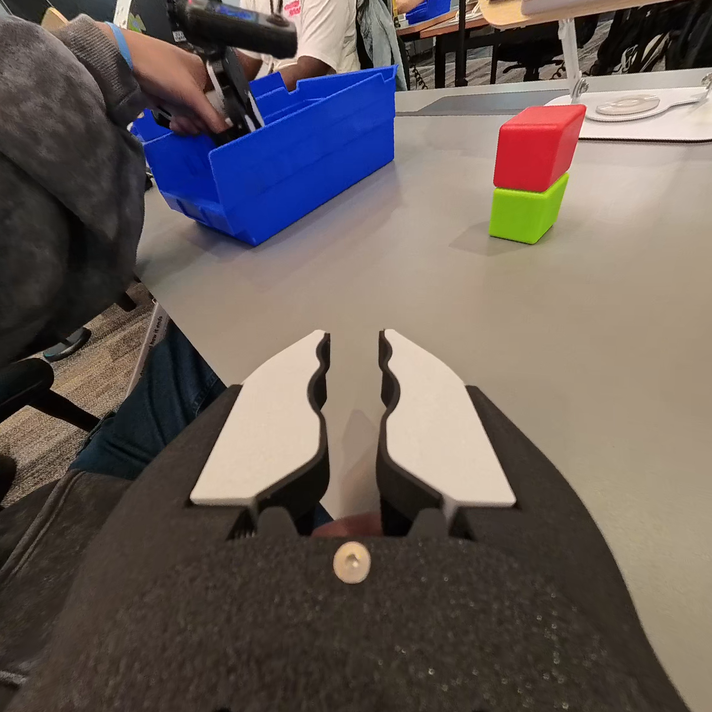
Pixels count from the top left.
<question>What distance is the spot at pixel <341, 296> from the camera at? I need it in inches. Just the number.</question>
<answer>10.3</answer>
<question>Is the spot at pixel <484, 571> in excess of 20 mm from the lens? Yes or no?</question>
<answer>Yes.</answer>
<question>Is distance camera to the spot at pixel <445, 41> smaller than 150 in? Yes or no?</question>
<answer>Yes.</answer>
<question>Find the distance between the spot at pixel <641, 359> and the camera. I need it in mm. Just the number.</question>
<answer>166</answer>
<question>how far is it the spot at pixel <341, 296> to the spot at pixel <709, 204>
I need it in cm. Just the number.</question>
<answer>30.2</answer>
